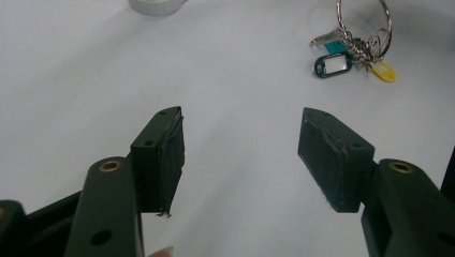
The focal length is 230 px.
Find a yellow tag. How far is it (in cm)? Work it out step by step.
Pixel: (383, 70)
Edge pixels: (376, 63), (393, 81)
Span in pixels = sqrt((393 - 376)^2 + (81 - 63)^2) = 25 px
True span ≈ 2.5 cm
Distance = focal length * true span / span in pixels = 230 * 2.5 / 25 = 23.0 cm
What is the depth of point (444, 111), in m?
0.23
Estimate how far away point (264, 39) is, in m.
0.25
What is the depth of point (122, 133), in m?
0.18
